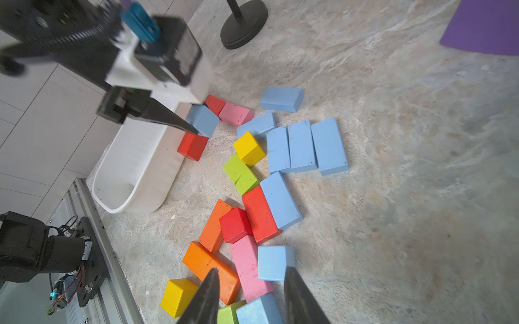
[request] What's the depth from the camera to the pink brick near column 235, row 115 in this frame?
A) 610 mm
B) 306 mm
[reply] B)
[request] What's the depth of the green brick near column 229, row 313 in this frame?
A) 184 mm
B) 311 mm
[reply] A)
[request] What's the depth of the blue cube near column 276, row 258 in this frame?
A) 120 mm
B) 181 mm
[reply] B)
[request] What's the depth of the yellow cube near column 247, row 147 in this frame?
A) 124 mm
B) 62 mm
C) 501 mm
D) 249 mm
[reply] D)
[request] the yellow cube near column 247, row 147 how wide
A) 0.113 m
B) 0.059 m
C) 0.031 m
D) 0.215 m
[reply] C)
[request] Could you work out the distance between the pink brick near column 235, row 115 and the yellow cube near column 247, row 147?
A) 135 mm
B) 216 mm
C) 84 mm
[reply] C)
